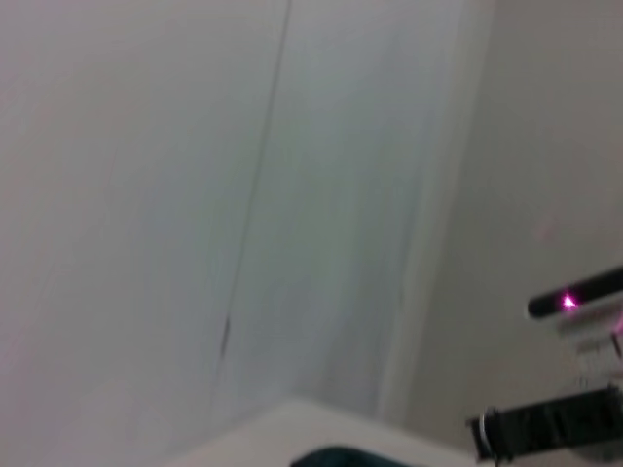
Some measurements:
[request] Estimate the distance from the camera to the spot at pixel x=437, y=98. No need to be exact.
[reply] 1152 mm
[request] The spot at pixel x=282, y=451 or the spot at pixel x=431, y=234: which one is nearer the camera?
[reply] The spot at pixel x=282, y=451
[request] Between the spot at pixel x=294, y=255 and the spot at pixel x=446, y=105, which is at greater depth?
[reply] The spot at pixel x=446, y=105
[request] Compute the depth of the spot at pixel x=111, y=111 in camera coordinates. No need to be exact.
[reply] 427 mm
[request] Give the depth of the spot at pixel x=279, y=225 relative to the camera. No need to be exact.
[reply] 709 mm
